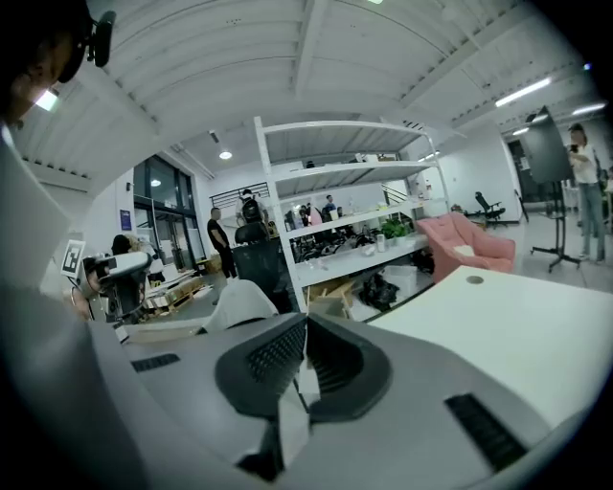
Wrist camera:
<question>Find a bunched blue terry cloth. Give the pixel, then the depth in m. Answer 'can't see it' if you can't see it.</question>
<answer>can't see it</answer>
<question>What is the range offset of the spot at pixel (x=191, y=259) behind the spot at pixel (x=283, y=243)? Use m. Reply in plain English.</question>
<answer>The spot at pixel (x=191, y=259) is farther by 3.28 m.</answer>
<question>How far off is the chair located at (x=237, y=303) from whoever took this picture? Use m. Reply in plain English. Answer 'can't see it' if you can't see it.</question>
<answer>Around 0.85 m.</answer>
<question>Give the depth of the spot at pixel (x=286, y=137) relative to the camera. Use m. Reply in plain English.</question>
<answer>1.09 m or so.</answer>
